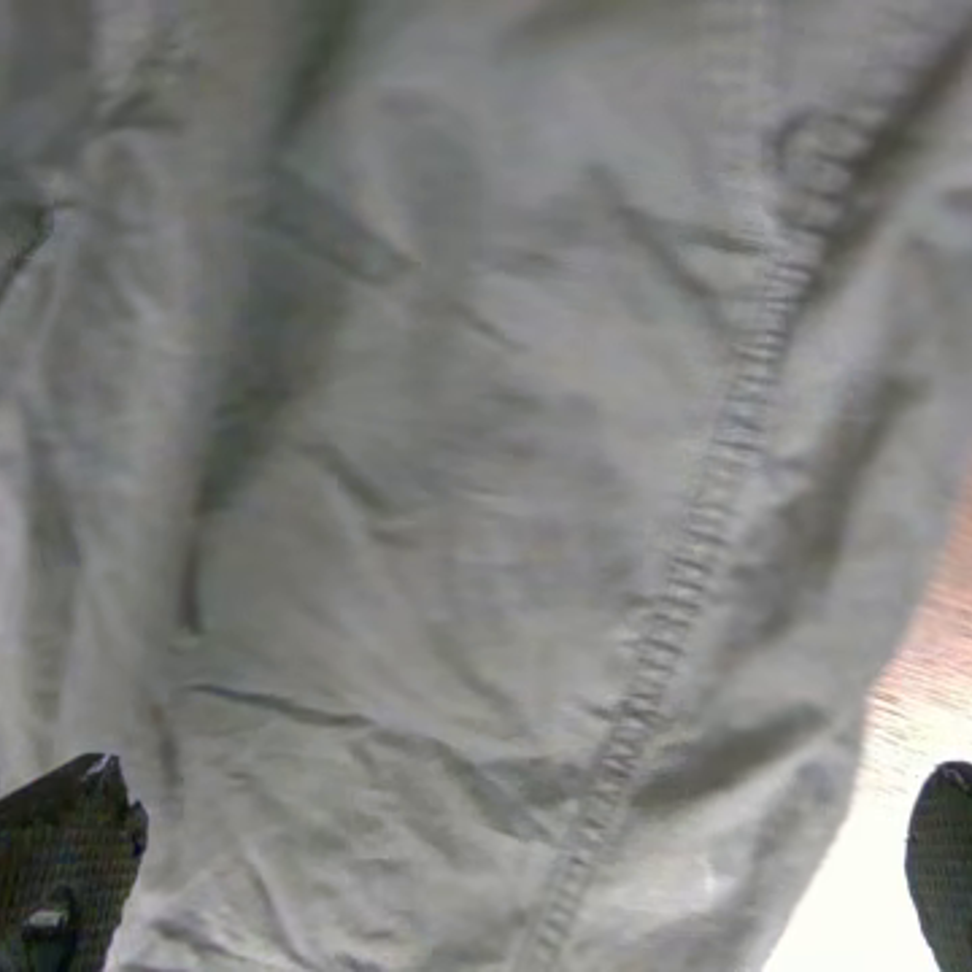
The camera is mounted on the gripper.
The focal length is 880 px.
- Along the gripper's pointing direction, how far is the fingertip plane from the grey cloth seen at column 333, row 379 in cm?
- Around 18.8cm
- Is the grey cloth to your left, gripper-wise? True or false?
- True
